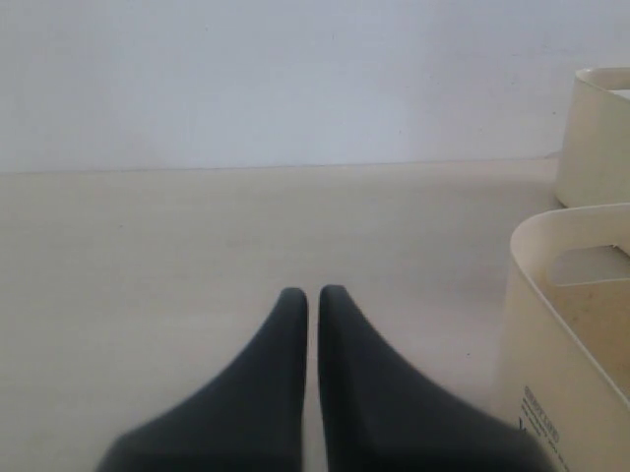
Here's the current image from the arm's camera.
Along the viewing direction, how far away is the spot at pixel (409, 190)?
630 mm
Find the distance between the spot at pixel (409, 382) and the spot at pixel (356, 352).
12 mm
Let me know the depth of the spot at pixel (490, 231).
532 mm
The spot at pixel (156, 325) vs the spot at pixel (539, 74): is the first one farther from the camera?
No
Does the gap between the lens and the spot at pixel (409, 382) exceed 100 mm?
No
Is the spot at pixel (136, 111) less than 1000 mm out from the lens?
Yes
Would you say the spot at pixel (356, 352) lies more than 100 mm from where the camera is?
No
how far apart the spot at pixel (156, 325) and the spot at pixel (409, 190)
359 mm
